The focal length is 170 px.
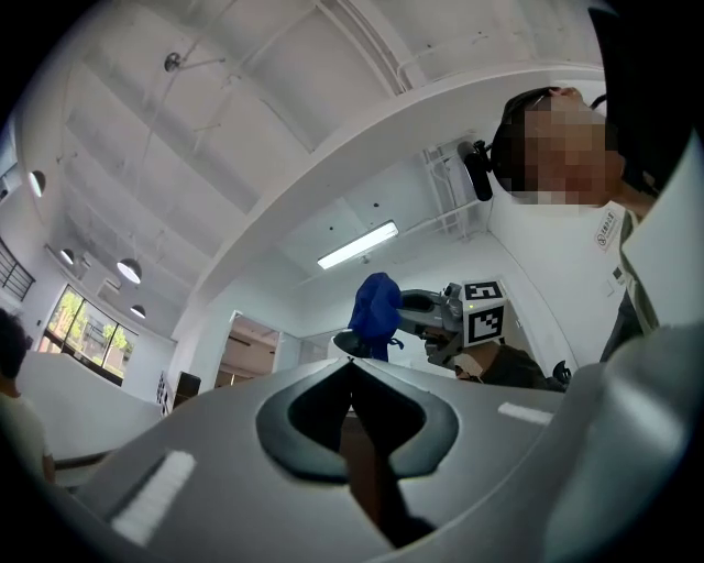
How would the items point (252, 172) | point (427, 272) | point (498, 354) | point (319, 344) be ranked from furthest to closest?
point (319, 344) > point (427, 272) > point (252, 172) > point (498, 354)

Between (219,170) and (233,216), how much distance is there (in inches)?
27.54

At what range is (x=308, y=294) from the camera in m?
3.71

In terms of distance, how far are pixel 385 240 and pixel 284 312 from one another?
2.32 meters

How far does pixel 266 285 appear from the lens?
9.728 feet

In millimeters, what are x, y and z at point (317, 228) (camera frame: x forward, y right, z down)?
(2849, -632, -920)

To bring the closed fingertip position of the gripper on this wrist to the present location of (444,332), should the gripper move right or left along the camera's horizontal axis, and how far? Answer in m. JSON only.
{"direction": "right", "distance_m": 0.127}

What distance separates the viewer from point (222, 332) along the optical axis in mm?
2079

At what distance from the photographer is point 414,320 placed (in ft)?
0.77

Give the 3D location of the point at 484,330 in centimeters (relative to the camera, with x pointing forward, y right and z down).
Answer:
(18.7, 18.0, 7.0)

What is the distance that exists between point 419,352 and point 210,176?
12.501 ft

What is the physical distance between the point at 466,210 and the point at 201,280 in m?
3.94

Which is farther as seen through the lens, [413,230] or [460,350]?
[413,230]

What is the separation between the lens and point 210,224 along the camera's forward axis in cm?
215.8

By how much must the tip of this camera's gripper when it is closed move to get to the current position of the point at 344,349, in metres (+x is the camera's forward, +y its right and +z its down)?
(0.117, -0.019, 0.046)

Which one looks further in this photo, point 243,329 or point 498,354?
point 243,329

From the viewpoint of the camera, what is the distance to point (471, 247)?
2.40m

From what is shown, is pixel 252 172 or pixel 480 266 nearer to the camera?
pixel 252 172

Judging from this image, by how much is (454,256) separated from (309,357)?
325.0 cm

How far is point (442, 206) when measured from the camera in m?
2.33

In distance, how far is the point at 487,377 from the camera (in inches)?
7.87

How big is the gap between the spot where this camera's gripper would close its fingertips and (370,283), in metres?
0.16

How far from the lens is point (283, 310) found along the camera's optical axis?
3085mm

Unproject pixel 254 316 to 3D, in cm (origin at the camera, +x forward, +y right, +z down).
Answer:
(258.7, -169.1, 62.9)

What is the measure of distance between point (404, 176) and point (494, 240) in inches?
70.31

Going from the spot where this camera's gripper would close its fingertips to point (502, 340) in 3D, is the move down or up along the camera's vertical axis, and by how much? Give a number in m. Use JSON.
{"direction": "down", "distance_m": 0.041}

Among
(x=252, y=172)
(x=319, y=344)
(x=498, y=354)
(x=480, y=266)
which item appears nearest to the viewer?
(x=498, y=354)
